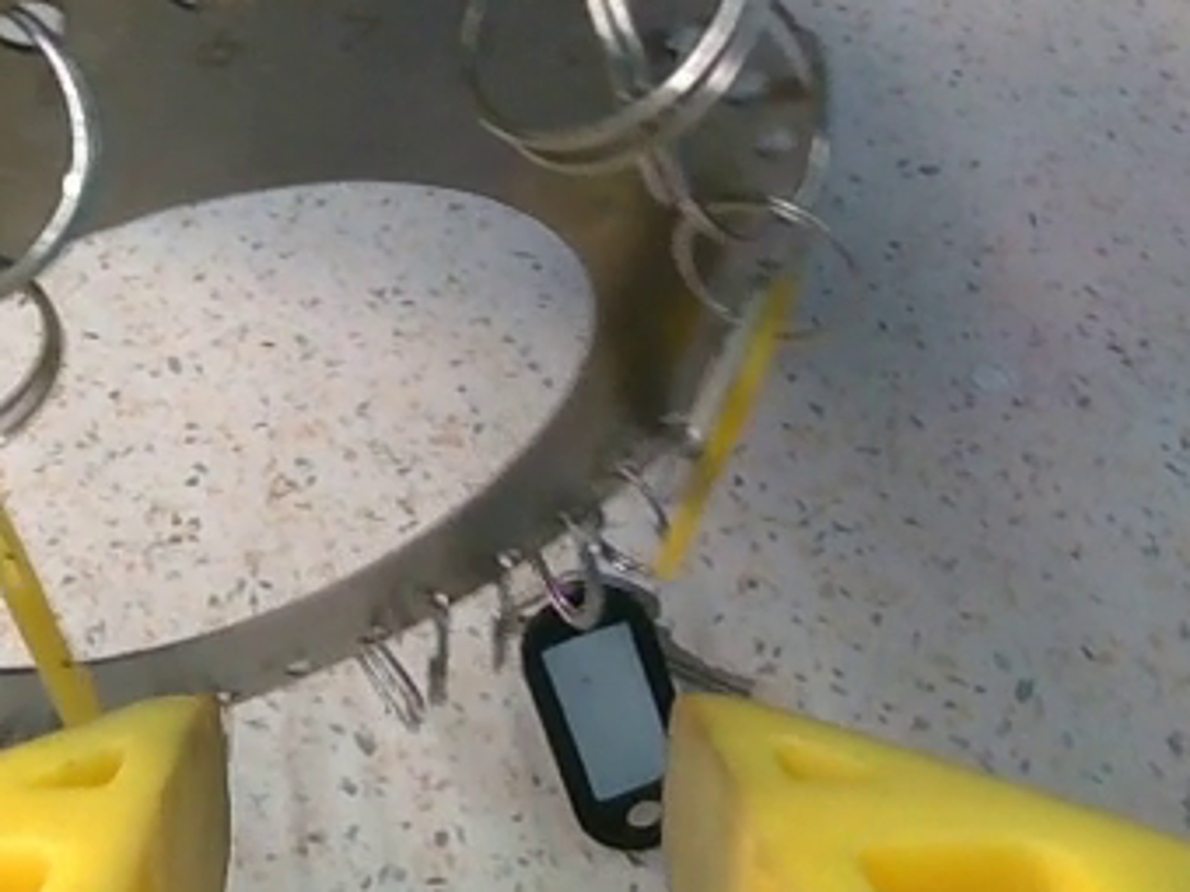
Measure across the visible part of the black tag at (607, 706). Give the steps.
Actual size ≈ 3.6 cm
Edge pixels: (582, 629), (654, 845)
Apparent size = sqrt((654 - 582)^2 + (845 - 629)^2) = 228 px
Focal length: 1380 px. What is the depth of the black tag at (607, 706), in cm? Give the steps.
Depth = focal length * actual size / apparent size = 1380 * 3.6 / 228 = 21.8 cm
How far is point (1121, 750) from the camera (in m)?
0.240
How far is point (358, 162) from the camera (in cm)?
10.7
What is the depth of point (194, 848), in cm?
8.3
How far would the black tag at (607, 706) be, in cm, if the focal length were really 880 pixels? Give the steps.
Depth = focal length * actual size / apparent size = 880 * 3.6 / 228 = 13.9 cm
